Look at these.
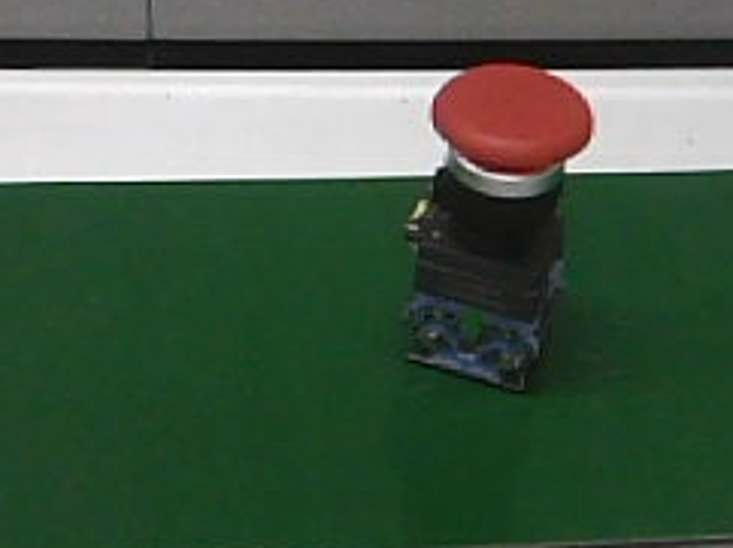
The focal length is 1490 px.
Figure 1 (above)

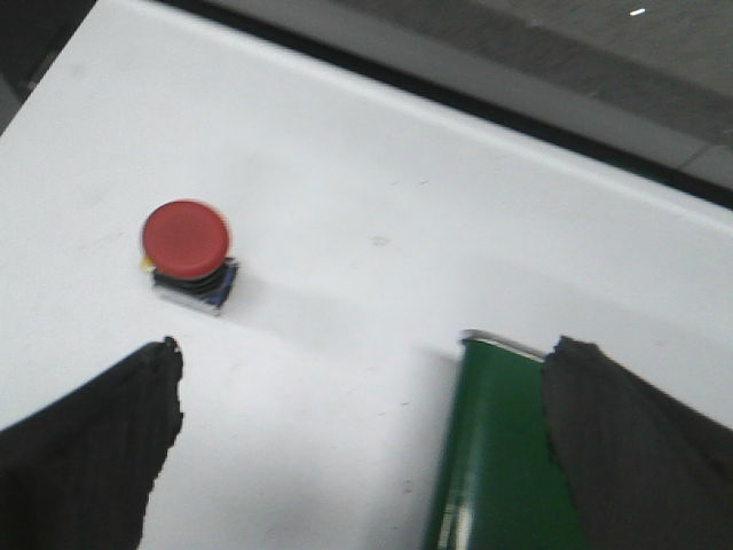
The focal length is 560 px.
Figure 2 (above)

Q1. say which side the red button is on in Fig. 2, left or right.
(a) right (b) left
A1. (b)

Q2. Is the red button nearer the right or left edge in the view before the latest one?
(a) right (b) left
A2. (a)

